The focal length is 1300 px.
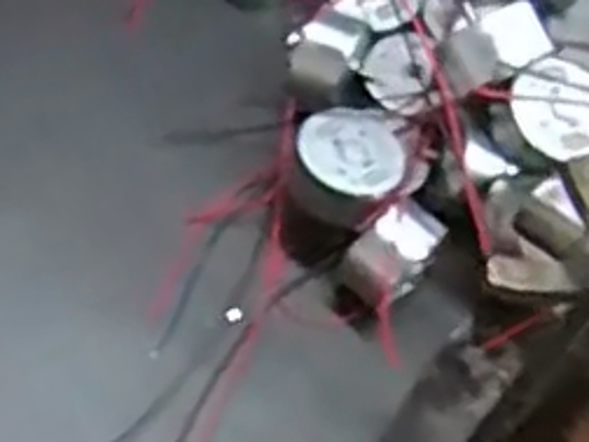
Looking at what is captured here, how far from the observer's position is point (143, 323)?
0.291m

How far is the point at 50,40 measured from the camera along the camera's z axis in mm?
321

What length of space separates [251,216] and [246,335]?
29 mm

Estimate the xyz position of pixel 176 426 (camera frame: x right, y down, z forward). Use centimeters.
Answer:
(-2.5, 4.4, 27.9)

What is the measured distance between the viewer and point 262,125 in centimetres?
31.4

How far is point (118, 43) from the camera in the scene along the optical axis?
0.321m

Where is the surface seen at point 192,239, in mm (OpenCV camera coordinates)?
(-24, 4, 302)

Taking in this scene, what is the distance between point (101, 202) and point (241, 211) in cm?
3.3

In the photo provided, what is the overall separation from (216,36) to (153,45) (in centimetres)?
1.6

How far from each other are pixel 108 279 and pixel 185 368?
0.028m

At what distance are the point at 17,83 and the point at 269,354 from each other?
9.2cm

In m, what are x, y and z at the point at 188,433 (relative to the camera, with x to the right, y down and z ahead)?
(-0.023, 0.045, 0.279)

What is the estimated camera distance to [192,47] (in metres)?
0.322

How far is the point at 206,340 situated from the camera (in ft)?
0.956

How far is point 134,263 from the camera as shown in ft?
0.980

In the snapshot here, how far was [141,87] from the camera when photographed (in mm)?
316

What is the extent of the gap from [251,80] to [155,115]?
0.025m

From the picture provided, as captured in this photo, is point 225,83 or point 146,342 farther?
point 225,83

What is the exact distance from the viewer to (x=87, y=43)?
12.59 inches
